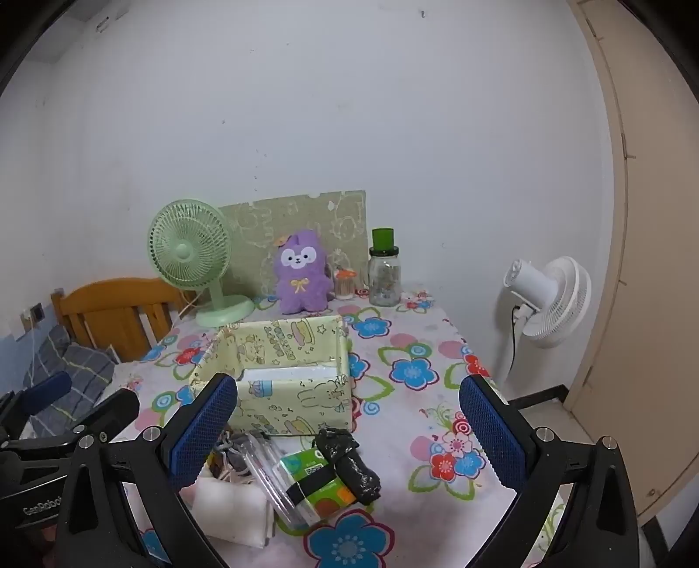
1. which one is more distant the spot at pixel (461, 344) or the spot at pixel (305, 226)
Farther: the spot at pixel (305, 226)
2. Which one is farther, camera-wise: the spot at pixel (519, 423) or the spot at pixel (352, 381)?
Farther: the spot at pixel (352, 381)
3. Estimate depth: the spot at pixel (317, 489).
20.3 cm, roughly.
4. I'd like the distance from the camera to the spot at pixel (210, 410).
Roughly 8.1 cm.
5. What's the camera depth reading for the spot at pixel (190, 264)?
About 51.6 cm.
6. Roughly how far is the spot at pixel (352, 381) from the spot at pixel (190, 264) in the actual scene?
approx 42.1 cm
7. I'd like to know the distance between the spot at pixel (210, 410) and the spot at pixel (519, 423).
I get 10.4 cm.
